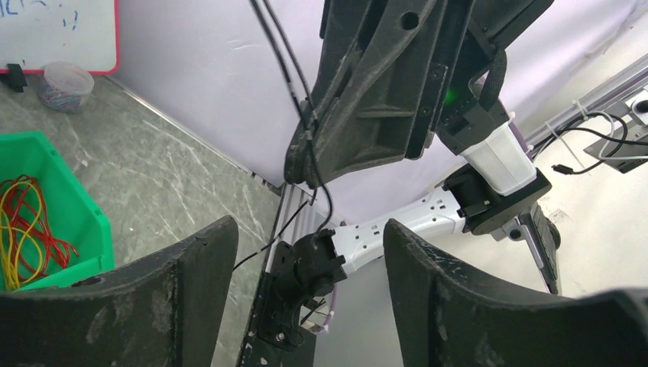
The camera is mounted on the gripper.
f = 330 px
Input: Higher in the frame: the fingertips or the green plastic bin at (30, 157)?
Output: the green plastic bin at (30, 157)
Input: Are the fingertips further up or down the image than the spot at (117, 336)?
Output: up
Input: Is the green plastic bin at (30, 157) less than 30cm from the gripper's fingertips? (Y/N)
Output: N
